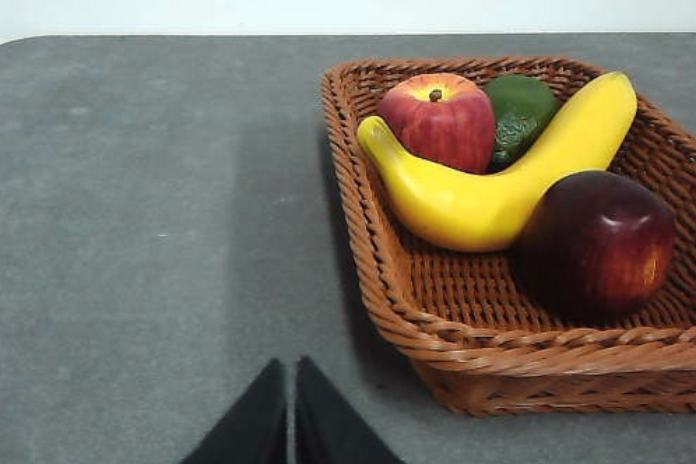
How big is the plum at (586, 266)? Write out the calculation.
Physical size ≈ 6.6 cm
Opposite edges: (558, 313), (638, 184)
Apparent size = √((638 − 558)² + (313 − 184)²) = 152 px
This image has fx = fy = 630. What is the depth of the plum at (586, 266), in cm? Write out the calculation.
Depth = focal length × physical size ÷ apparent size = 630 × 6.6 ÷ 152 = 27.4 cm
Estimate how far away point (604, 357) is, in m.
0.207
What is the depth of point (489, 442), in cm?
24.9
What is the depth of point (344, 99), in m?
0.376
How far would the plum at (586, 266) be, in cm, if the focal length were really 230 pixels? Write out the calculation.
Depth = focal length × physical size ÷ apparent size = 230 × 6.6 ÷ 152 = 10.0 cm
